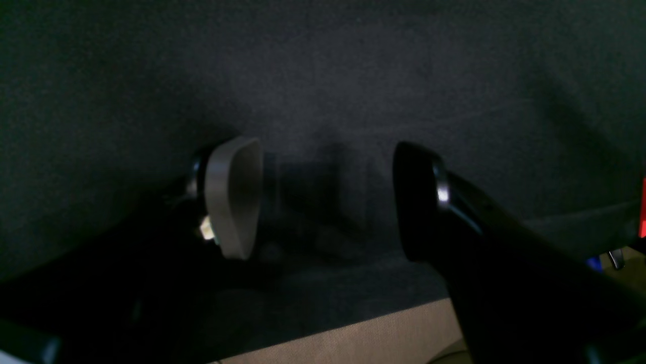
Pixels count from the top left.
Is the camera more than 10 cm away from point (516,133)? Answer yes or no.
Yes
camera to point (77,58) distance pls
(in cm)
13.6 cm
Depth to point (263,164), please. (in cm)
16.3 cm
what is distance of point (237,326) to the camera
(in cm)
18.6 cm
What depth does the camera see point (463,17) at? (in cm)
16.2 cm
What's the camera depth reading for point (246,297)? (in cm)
18.2 cm
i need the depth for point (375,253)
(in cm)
18.9 cm
